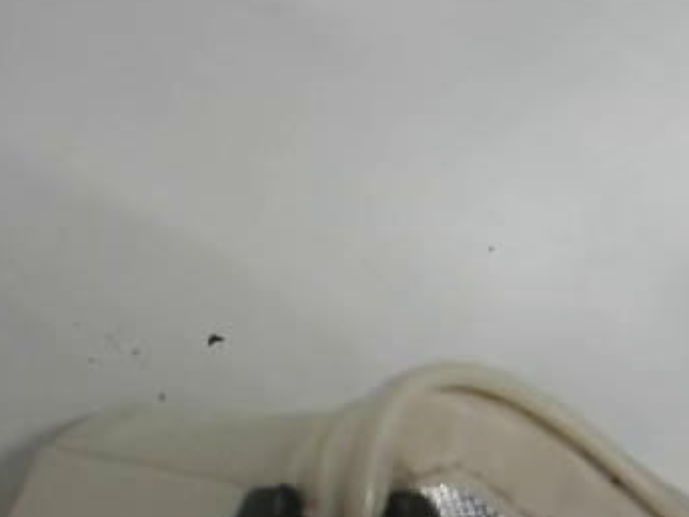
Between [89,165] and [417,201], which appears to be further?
[417,201]

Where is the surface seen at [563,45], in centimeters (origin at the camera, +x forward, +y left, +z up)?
(32.7, -7.1, 6.9)

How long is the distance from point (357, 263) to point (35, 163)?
9.2cm

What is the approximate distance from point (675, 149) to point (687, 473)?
10.8 centimetres

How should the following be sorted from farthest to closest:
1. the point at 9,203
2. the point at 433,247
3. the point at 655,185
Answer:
the point at 655,185
the point at 433,247
the point at 9,203

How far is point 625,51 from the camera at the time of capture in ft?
1.11

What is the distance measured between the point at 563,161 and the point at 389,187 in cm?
6.5

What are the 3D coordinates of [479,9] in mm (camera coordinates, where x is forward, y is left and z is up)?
(314, -42, 78)

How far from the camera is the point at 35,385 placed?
9.35 inches

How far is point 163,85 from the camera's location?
26.4cm

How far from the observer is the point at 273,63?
0.918ft

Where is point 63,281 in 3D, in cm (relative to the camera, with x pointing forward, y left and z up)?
(24.4, 7.0, -0.6)

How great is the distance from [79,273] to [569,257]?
154 millimetres

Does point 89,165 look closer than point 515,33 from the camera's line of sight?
Yes

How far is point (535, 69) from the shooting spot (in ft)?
1.05

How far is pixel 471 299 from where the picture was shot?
0.971 ft

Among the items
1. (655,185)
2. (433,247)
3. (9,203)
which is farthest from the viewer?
(655,185)

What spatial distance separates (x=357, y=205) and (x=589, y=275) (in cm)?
8.4

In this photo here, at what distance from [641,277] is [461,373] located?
80mm

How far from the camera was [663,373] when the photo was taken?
323mm

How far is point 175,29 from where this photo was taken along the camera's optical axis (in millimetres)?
268

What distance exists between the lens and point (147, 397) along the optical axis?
0.816ft

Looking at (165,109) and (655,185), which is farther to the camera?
(655,185)
